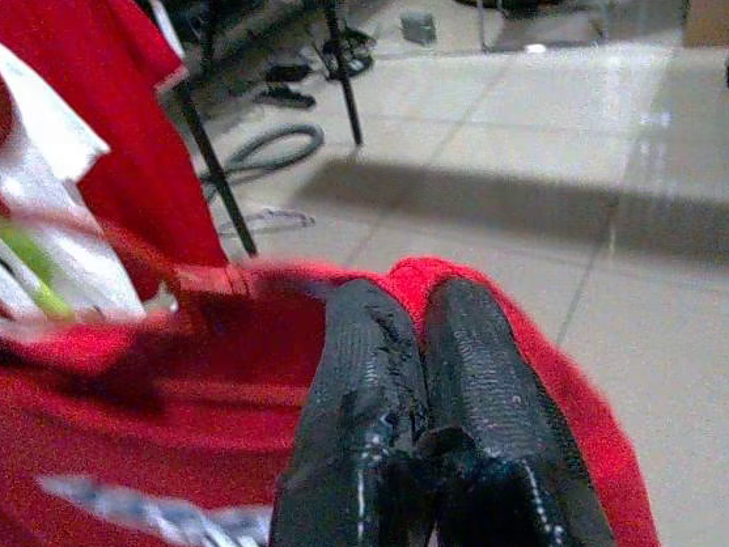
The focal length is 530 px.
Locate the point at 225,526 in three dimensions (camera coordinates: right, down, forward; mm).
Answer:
(-56, 103, 217)

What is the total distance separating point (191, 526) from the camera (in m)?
0.226

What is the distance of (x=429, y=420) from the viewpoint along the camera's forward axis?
0.209ft

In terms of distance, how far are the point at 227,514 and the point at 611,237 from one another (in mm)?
1147

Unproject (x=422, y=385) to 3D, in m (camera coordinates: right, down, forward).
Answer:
(0.007, 0.014, 0.068)

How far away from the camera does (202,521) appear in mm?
217

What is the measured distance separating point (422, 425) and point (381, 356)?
0.010 meters

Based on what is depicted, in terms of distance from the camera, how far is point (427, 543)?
0.065 metres

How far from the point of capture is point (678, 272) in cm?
105.1

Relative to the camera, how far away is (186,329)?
14.0cm

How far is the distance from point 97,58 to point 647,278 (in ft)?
3.684

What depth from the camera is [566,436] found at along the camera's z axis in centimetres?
6.1

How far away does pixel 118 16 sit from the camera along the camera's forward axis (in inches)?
34.95

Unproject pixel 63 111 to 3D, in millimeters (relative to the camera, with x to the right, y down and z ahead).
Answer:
(-465, -250, 819)

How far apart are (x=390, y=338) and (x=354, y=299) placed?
0.039 feet

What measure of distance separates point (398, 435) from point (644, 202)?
133.4cm

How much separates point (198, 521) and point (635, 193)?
127.8cm

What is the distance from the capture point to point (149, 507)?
22.1 centimetres
